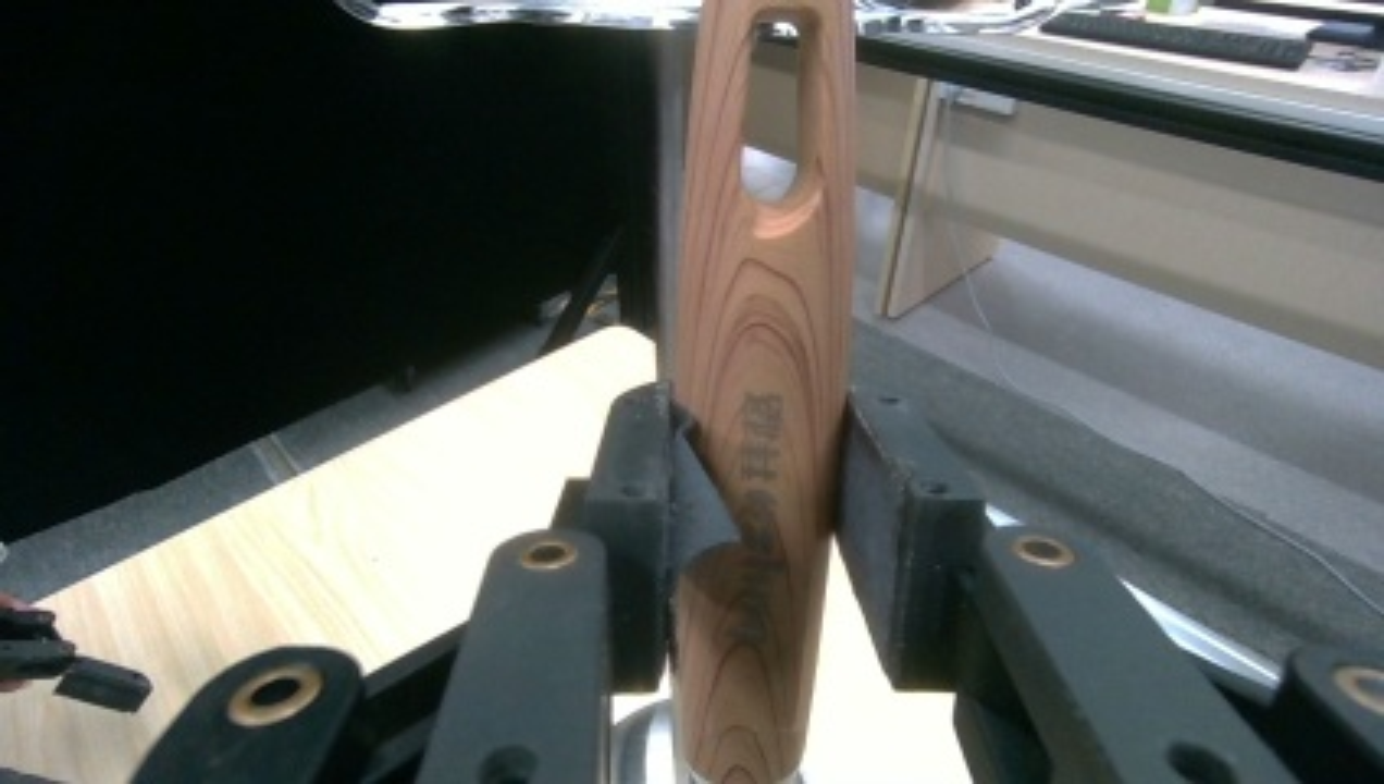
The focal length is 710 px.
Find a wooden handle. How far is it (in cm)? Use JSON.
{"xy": [765, 269], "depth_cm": 8.8}
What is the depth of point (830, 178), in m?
0.09
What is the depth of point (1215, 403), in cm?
152.4
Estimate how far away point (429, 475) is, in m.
0.58
